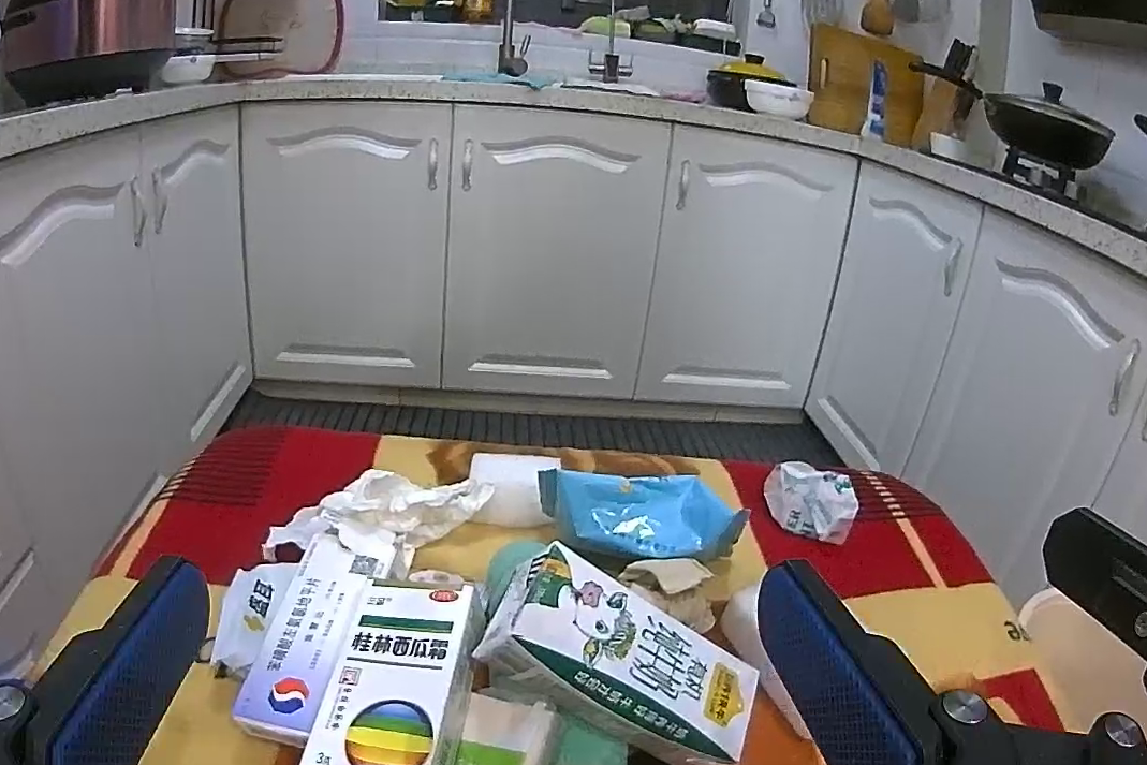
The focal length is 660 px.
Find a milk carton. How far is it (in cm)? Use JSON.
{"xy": [573, 635], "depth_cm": 23.2}
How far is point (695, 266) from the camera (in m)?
1.406
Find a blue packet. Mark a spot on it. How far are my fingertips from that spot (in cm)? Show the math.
Where the fingertips would meet: pixel (481, 560), depth ≈ 13.1 cm
Blue packet: pixel (608, 515), depth ≈ 34.5 cm
Ahead = object depth − fingertip depth = 34.5 − 13.1 = 21.4 cm
Right of the fingertips ≈ 6.7 cm
Down from the fingertips ≈ 3.4 cm
Distance = √(ahead² + right² + down²) = √(21.4² + 6.7² + 3.4²) = 22.7 cm
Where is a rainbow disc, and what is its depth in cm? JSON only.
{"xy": [387, 743], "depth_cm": 21.4}
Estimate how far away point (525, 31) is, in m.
1.632
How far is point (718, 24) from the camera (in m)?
1.651
